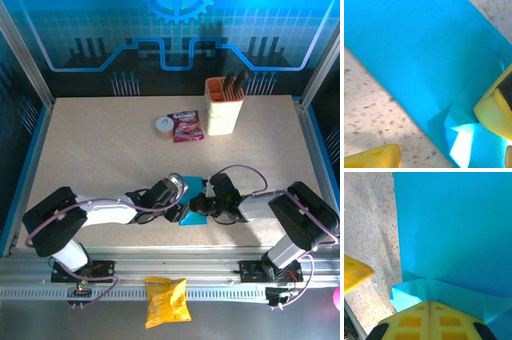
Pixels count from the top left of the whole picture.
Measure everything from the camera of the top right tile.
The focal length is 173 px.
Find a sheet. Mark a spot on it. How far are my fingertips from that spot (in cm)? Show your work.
Where the fingertips would meet: pixel (452, 154), depth ~ 9.3 cm
Sheet: pixel (419, 51), depth ~ 12.9 cm
Forward = object depth - fingertip depth = 12.9 - 9.3 = 3.6 cm
Right of the fingertips ~ -2.4 cm
Down from the fingertips ~ -6.4 cm
Straight-line distance = sqrt(forward**2 + right**2 + down**2) = sqrt(3.6**2 + (-2.4)**2 + (-6.4)**2) = 7.7 cm
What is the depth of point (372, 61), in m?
0.122
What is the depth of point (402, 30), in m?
0.130
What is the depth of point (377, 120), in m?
0.115
